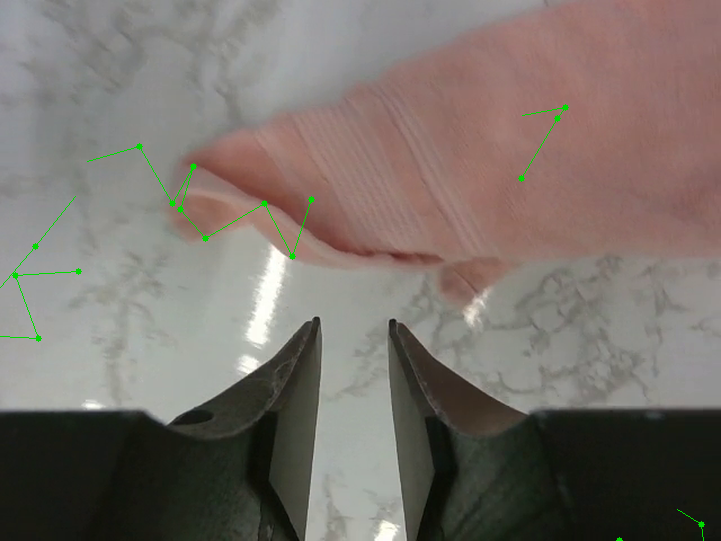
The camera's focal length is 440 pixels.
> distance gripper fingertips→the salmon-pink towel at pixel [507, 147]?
4.3 in
